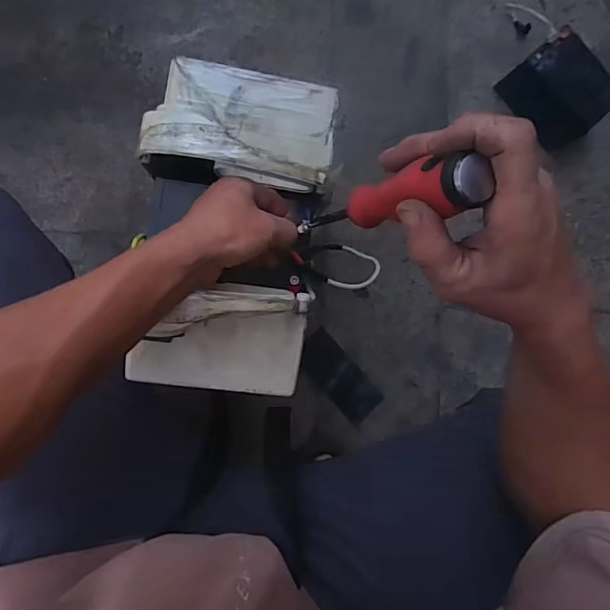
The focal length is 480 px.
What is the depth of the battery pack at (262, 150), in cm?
40.7
